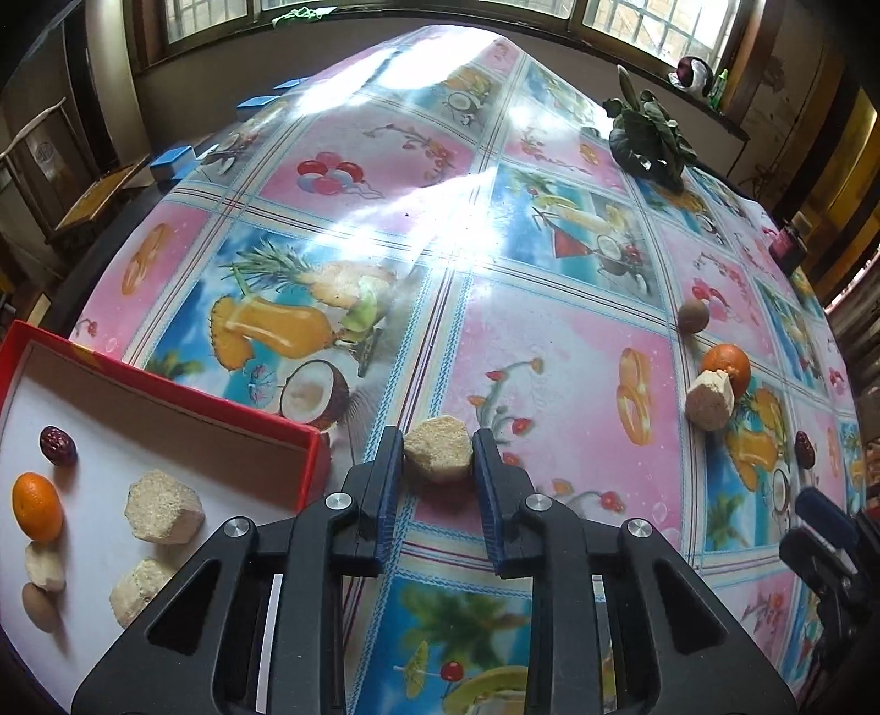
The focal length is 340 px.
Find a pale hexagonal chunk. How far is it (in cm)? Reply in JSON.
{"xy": [439, 457], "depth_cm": 11.1}
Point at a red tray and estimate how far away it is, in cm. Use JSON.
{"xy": [165, 388], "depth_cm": 9.8}
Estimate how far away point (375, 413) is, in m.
0.14
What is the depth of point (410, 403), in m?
0.14
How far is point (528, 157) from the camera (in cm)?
25.9
